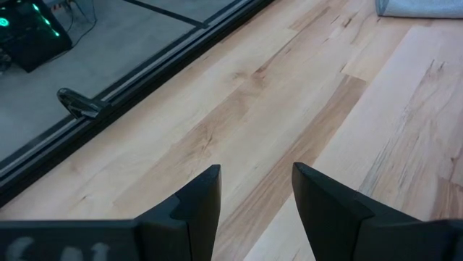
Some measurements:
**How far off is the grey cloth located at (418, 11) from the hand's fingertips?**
39.6cm.

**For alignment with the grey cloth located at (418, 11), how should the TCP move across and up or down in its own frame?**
25.7cm to the right, then 10.6cm up.

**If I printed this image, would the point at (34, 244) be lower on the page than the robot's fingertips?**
Yes.

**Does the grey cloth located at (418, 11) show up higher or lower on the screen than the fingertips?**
Higher.

